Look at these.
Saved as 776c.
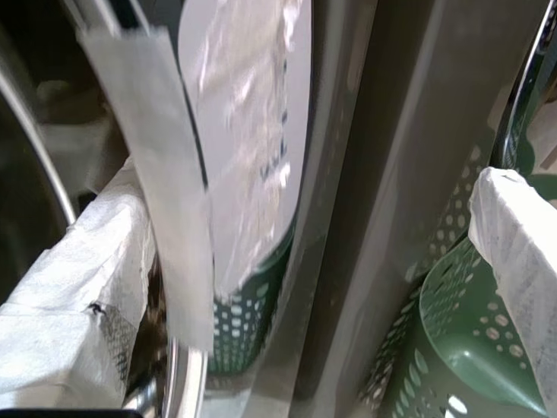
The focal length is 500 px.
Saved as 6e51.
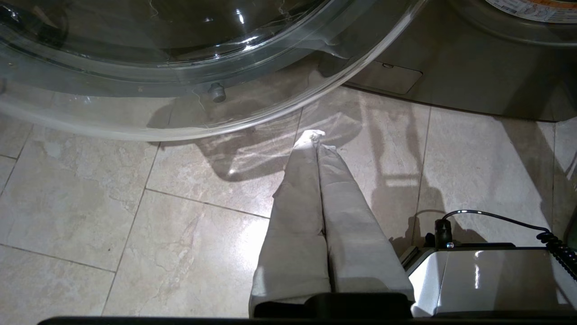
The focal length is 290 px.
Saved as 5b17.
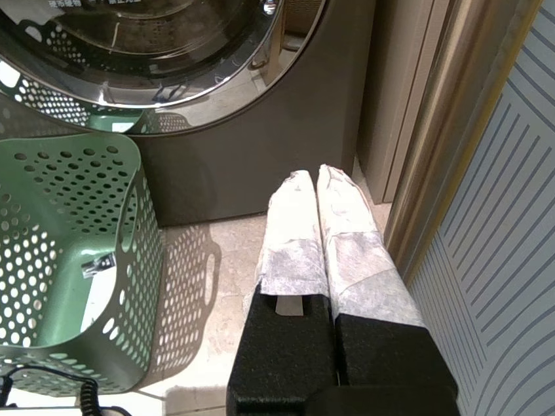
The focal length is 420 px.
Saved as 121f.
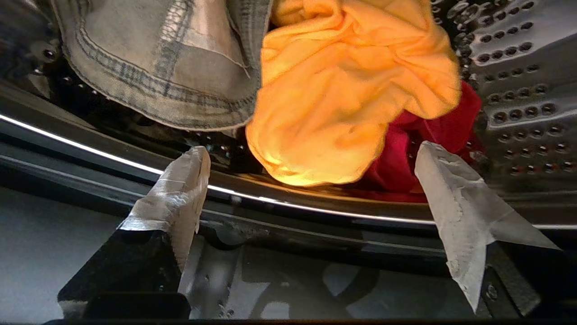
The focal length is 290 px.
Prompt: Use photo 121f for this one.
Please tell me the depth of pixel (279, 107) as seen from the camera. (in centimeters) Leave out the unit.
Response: 18.7

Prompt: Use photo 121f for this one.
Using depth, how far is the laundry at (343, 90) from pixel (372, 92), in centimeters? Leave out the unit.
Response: 1.8

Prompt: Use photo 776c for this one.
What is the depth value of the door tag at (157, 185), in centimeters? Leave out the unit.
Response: 9.8

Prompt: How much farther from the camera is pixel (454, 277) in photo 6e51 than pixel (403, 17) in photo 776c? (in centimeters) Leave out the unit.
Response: 23.5

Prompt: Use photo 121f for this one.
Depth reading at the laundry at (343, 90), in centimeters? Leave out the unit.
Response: 17.6

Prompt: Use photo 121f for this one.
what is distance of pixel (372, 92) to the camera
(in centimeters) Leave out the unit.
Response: 17.7

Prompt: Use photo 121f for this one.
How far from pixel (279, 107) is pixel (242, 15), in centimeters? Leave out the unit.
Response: 6.3

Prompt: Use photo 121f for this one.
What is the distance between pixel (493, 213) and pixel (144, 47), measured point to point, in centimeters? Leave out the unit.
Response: 19.1

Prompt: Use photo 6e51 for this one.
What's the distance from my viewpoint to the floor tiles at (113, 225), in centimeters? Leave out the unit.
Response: 71.0

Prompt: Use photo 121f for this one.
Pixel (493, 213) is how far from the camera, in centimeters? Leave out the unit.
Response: 8.2

